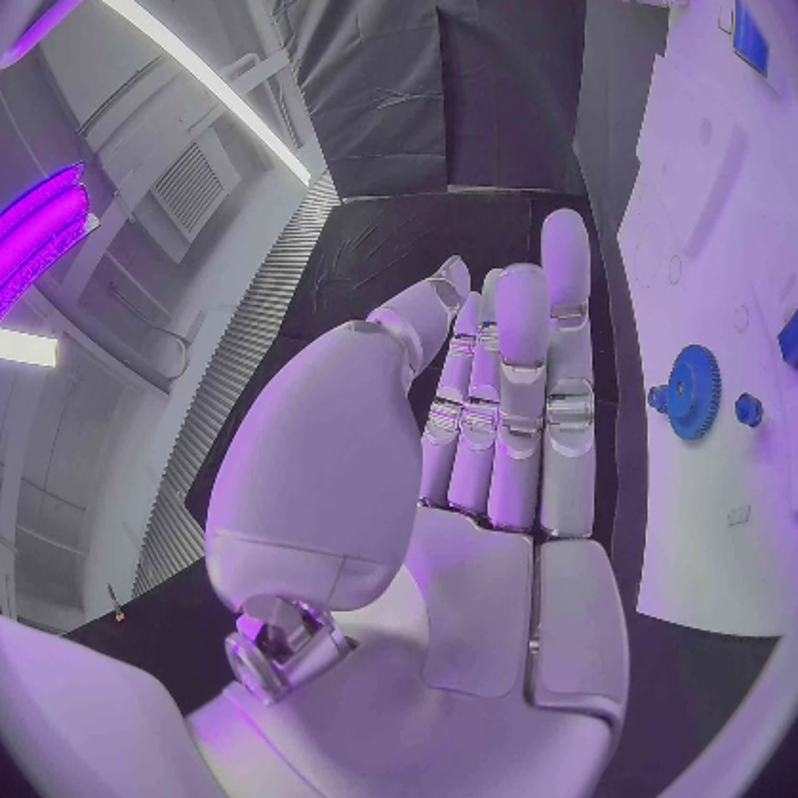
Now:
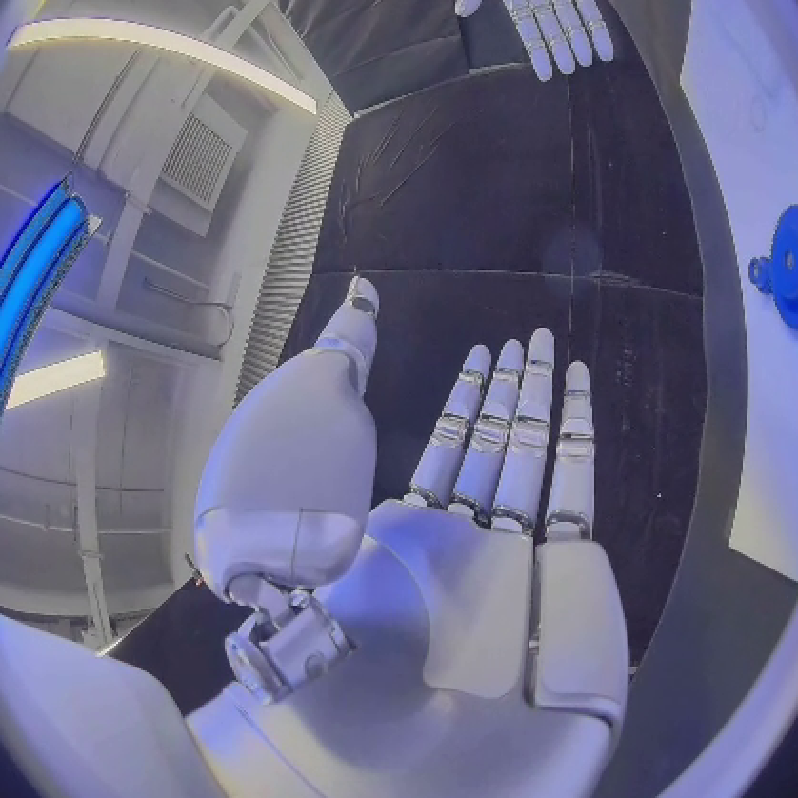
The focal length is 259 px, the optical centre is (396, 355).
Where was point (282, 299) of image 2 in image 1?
[244, 352]
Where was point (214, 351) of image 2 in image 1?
[163, 382]
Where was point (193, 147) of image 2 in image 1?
[188, 173]
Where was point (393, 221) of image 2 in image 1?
[360, 309]
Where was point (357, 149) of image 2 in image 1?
[338, 232]
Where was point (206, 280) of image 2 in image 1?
[170, 308]
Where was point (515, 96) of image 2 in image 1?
[484, 218]
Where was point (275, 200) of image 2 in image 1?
[252, 254]
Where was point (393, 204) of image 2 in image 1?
[363, 293]
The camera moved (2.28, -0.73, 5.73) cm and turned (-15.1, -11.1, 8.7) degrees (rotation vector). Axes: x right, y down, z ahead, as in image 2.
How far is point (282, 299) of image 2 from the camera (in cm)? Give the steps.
Match in image 1: (244, 352)
Lens distortion: too large to triangulate
Depth by eye ≈ 128.2 cm
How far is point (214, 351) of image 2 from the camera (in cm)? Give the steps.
Match in image 1: (163, 382)
Lens distortion: too large to triangulate
Depth by eye ≈ 165.1 cm
